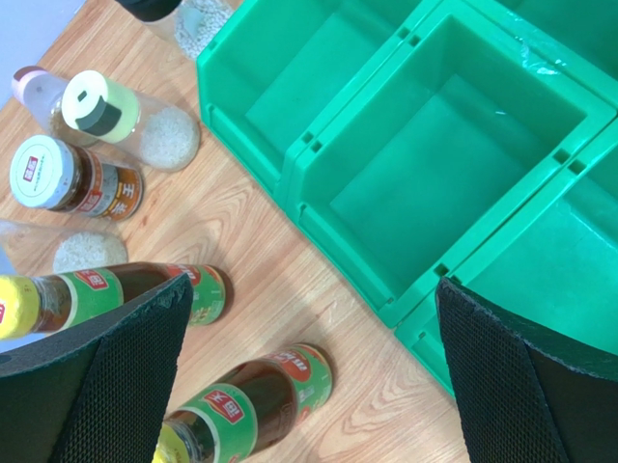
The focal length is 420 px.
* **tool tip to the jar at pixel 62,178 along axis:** 16.7 centimeters.
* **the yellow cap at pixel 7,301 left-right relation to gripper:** Left.
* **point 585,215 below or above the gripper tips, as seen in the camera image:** Above.
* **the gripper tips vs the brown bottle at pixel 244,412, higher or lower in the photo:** Higher.
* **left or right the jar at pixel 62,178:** Left.
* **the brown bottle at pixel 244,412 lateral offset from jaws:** Left by 3.5 centimeters.
